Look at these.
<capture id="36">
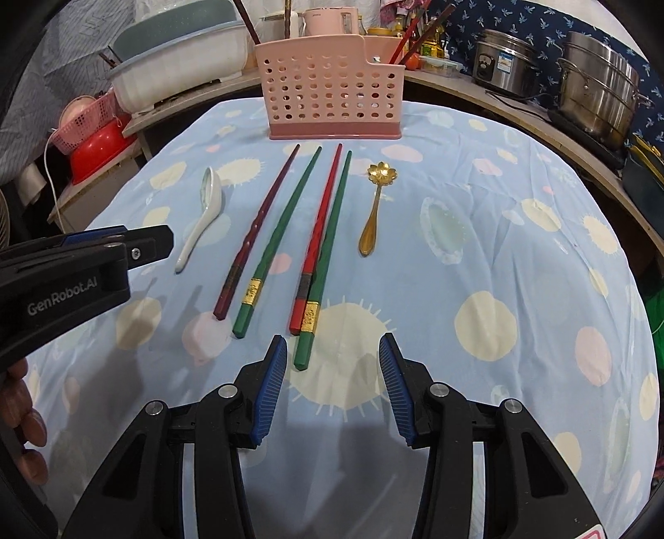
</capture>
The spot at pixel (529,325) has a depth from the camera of 133 millimetres.
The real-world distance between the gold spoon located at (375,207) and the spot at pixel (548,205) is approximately 205 millimetres.
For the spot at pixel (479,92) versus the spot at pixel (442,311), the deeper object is the spot at pixel (479,92).
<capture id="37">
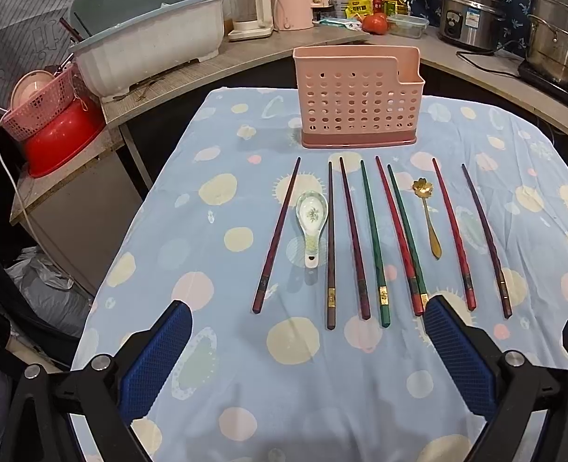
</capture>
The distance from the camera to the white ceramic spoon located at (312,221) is 330 millimetres.
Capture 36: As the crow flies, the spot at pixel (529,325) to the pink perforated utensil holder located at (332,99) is 315 millimetres.
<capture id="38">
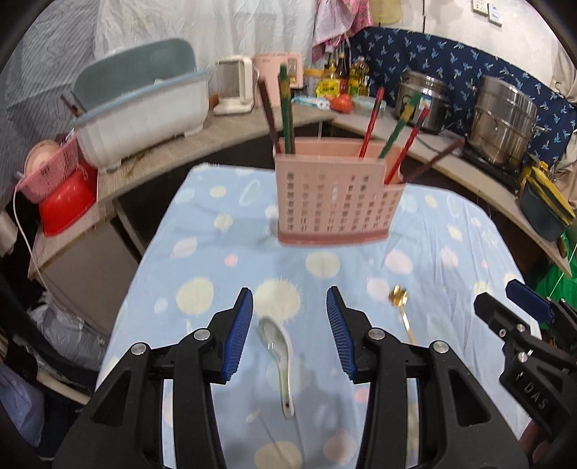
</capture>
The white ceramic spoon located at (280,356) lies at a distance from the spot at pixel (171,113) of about 582 millimetres.
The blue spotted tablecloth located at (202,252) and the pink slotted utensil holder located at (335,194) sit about 210 millimetres from each other.
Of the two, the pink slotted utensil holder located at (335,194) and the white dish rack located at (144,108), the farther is the white dish rack.
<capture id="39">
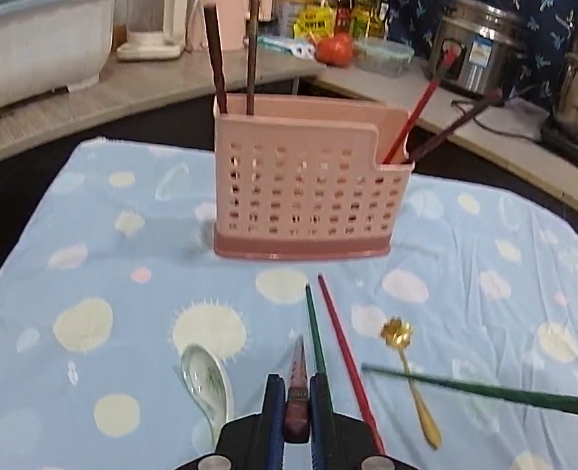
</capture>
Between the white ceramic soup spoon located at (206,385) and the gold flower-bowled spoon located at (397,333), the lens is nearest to the white ceramic soup spoon.
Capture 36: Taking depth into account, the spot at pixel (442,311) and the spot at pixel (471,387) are 50 millimetres apart.
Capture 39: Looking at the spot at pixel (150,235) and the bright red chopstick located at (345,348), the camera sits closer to the bright red chopstick located at (345,348).
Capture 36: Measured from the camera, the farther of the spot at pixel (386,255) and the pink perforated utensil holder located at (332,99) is the pink perforated utensil holder located at (332,99).
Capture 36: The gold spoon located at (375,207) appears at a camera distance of 208 millimetres.
